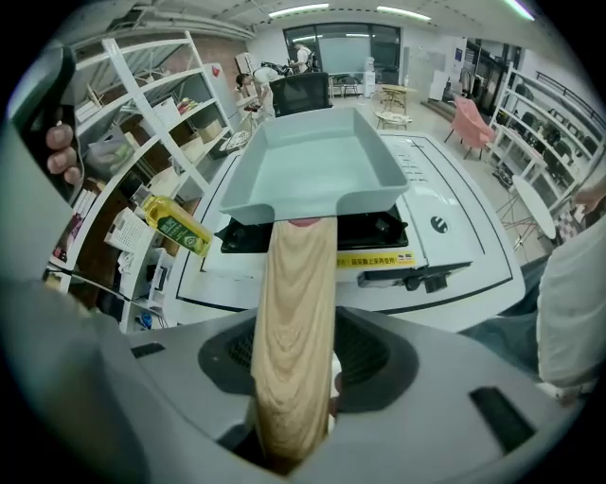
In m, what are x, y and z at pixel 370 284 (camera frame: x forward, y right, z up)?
(0.143, 0.069, -0.049)

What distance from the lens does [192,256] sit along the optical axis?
0.274 metres

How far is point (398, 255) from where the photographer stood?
0.412 feet

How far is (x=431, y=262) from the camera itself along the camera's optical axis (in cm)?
11.4

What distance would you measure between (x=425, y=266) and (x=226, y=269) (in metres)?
0.215

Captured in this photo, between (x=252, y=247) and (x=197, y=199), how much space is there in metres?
1.674

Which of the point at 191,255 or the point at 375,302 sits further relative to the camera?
the point at 191,255

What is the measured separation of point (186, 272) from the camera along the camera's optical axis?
25.6cm

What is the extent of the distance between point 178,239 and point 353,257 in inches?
10.84

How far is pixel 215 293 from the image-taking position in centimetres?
22.3

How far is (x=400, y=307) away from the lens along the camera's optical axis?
6.58 inches

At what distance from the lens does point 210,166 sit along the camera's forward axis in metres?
1.831

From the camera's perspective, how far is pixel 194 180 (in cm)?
110.9

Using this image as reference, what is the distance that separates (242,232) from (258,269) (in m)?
0.056

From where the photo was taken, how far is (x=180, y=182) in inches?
37.07

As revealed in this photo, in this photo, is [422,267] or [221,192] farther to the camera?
[221,192]

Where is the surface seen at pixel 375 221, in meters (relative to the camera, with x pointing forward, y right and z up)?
(0.145, 0.074, 0.018)

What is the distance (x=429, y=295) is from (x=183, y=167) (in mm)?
1672

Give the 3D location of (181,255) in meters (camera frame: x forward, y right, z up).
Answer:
(0.282, -0.304, -0.041)

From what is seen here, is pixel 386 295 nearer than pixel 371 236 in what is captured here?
No

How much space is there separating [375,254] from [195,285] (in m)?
0.317

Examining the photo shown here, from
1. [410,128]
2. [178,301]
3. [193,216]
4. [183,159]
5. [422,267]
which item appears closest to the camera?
[422,267]

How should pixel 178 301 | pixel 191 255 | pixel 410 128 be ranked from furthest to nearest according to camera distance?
pixel 410 128 > pixel 191 255 > pixel 178 301
